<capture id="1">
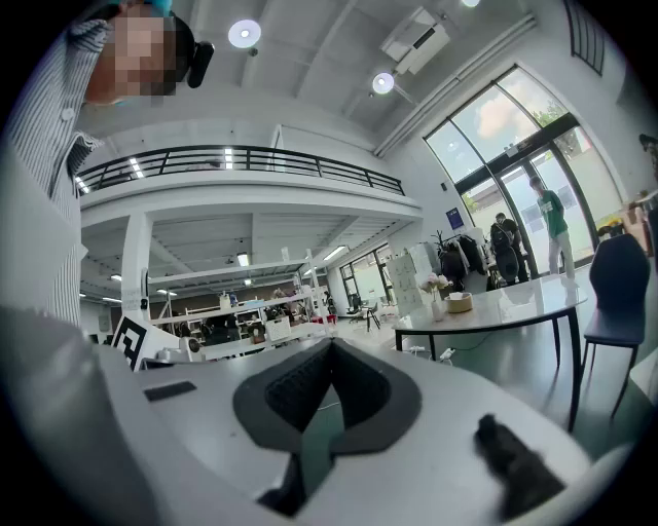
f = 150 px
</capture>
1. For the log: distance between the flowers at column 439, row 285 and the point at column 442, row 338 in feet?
5.7 feet
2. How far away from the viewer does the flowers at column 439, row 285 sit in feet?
2.8 feet
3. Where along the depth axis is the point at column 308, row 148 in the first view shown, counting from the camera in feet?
10.0 feet
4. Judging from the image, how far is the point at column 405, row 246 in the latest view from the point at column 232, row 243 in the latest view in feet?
15.0 feet
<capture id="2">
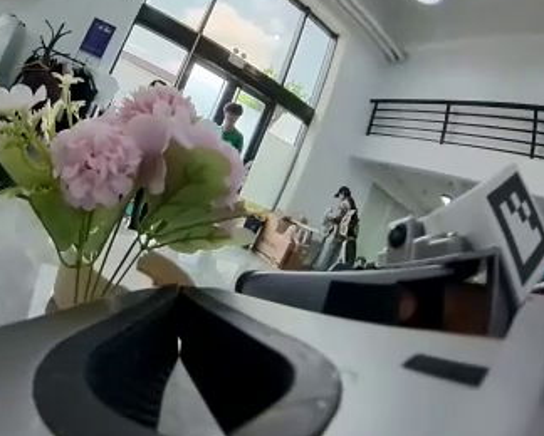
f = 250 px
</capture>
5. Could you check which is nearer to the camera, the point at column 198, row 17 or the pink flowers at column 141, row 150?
The pink flowers at column 141, row 150
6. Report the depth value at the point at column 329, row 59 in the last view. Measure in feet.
15.3 feet
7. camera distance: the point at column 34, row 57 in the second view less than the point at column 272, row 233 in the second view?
Yes
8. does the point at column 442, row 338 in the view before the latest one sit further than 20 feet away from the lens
No
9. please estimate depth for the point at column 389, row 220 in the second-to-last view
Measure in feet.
13.9 feet
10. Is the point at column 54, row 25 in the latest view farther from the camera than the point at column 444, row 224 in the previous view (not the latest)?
No
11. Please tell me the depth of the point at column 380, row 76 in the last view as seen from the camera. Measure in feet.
17.5 feet
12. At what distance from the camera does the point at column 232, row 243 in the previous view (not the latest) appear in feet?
10.0 feet
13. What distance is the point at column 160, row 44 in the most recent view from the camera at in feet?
9.0 feet
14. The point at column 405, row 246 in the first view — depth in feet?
14.2 feet
